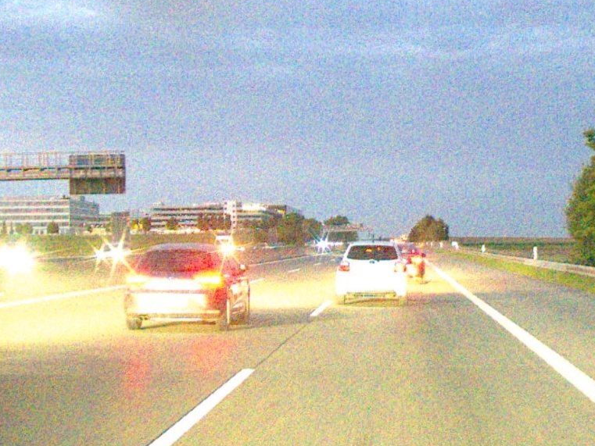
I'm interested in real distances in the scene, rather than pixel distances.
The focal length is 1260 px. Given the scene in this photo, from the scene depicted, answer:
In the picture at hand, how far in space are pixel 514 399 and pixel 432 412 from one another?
4.38 feet

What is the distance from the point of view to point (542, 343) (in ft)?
62.3

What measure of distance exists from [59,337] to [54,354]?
3.11 meters

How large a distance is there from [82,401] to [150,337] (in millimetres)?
8272

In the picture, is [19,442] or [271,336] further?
[271,336]

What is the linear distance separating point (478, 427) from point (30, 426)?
12.3 feet

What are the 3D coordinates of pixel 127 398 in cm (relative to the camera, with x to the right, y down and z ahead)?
(-165, 165, 1263)

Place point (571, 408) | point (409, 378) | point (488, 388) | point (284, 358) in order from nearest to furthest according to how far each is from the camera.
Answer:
point (571, 408)
point (488, 388)
point (409, 378)
point (284, 358)

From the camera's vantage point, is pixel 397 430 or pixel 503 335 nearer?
pixel 397 430

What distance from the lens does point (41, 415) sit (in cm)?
1139

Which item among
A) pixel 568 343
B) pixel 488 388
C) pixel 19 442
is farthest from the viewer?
pixel 568 343

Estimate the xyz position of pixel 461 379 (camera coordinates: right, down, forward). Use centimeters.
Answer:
(184, 169, 1410)

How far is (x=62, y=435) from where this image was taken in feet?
33.6

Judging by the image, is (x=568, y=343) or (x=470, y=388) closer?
(x=470, y=388)

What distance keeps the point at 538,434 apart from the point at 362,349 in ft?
27.2

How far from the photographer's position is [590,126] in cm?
5570

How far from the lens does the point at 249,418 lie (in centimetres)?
1111

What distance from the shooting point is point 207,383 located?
13804 millimetres

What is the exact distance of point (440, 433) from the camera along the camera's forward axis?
33.5ft

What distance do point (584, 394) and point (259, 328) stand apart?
35.1 feet

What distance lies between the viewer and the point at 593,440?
981 centimetres

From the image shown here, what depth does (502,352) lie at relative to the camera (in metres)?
17.6

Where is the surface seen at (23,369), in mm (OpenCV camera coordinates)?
(-3252, 1677, 15484)
